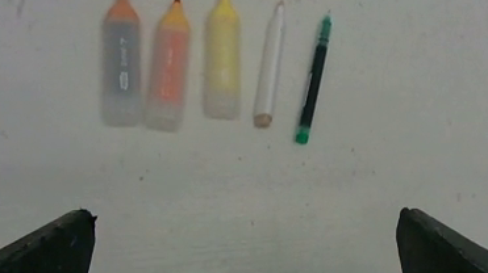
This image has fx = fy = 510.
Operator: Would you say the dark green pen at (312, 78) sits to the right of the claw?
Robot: yes
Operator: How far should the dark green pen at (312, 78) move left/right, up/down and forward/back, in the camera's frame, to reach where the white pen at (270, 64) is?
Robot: 3.3 centimetres left / 0.9 centimetres up / 0.7 centimetres back
